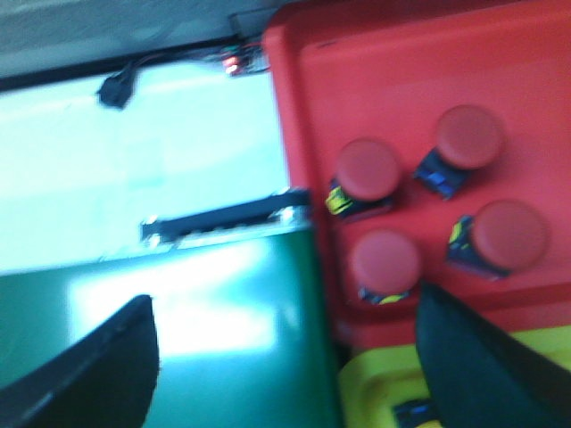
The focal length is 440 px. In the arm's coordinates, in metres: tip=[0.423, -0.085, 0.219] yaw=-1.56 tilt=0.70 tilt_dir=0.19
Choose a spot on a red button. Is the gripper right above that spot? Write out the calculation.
Red button: pixel (369, 171)
Spot straight below the gripper: (327, 337)
Offset right in the picture ≈ 0.031 m
Offset up in the picture ≈ 0.090 m
Picture right, in the arm's axes = (cos(yaw), sin(yaw)) = (cos(-1.56), sin(-1.56)) = (0.011, -1.000)
Picture up, in the arm's axes = (-sin(yaw), cos(yaw)) = (1.000, 0.011)
Move = offset right × picture right + offset up × picture up = 0.031 × (0.011, -1.000) + 0.090 × (1.000, 0.011) = (0.090, -0.030) m
Target = tip + move = (0.423, -0.085) + (0.090, -0.030) = (0.513, -0.115) m
Distance to move = √(0.090² + (-0.030)²) = 0.095 m
Lined up (within 0.02 m)? 0.095 ≥ 0.02, so no
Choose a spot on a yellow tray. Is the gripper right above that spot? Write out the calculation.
Yellow tray: pixel (384, 378)
Spot straight below the gripper: (327, 337)
Offset right in the picture ≈ 0.030 m
Offset up in the picture ≈ -0.023 m
Picture right, in the arm's axes = (cos(yaw), sin(yaw)) = (cos(-1.56), sin(-1.56)) = (0.011, -1.000)
Picture up, in the arm's axes = (-sin(yaw), cos(yaw)) = (1.000, 0.011)
Move = offset right × picture right + offset up × picture up = 0.030 × (0.011, -1.000) + (-0.023) × (1.000, 0.011) = (-0.023, -0.030) m
Target = tip + move = (0.423, -0.085) + (-0.023, -0.030) = (0.400, -0.115) m
Distance to move = √((-0.023)² + (-0.030)²) = 0.038 m
Lined up (within 0.02 m)? 0.038 ≥ 0.02, so no
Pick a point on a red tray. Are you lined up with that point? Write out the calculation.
Red tray: pixel (363, 67)
Spot straight below the gripper: (327, 337)
Offset right in the picture ≈ 0.037 m
Offset up in the picture ≈ 0.209 m
Picture right, in the arm's axes = (cos(yaw), sin(yaw)) = (cos(-1.56), sin(-1.56)) = (0.011, -1.000)
Picture up, in the arm's axes = (-sin(yaw), cos(yaw)) = (1.000, 0.011)
Move = offset right × picture right + offset up × picture up = 0.037 × (0.011, -1.000) + 0.209 × (1.000, 0.011) = (0.209, -0.035) m
Target = tip + move = (0.423, -0.085) + (0.209, -0.035) = (0.632, -0.120) m
Distance to move = √(0.209² + (-0.035)²) = 0.212 m
Lined up (within 0.02 m)? 0.212 ≥ 0.02, so no
